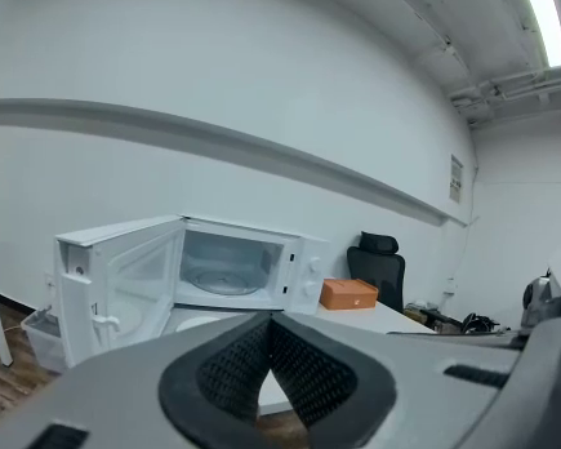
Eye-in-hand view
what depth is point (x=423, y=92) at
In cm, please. 168.1 centimeters from the camera.
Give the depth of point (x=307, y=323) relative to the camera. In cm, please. It's roughly 9.6 centimeters from the lens.
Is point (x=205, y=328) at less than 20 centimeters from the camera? Yes
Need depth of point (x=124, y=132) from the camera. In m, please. Depth: 0.900 meters.
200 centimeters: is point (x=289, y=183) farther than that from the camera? No
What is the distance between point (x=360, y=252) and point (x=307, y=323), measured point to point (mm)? Just about 1514 millimeters.
